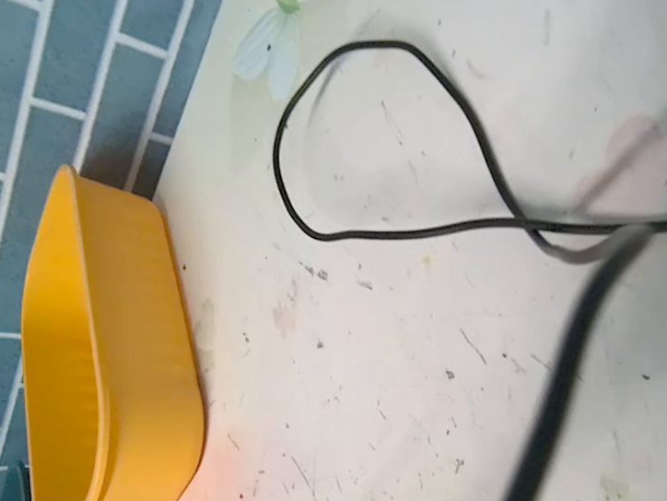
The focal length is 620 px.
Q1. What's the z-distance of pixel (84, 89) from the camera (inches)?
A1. 20.0 inches

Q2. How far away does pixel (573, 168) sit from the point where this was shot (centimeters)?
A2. 20.1 centimeters

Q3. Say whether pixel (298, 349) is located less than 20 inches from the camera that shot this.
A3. yes

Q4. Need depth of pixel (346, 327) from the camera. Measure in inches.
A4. 11.4 inches

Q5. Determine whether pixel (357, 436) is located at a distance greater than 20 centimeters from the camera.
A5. yes

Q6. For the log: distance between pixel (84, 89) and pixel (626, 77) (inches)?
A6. 16.4 inches

